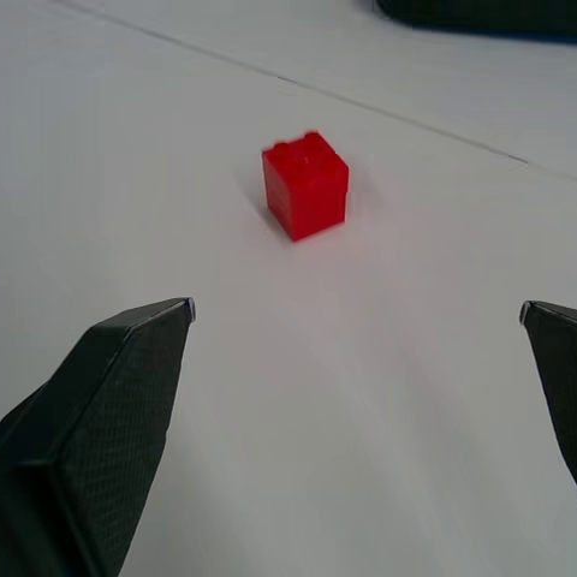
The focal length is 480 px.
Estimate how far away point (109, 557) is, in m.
0.06
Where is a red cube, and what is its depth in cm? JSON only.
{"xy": [304, 184], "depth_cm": 22.1}
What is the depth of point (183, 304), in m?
0.10
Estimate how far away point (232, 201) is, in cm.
26.6
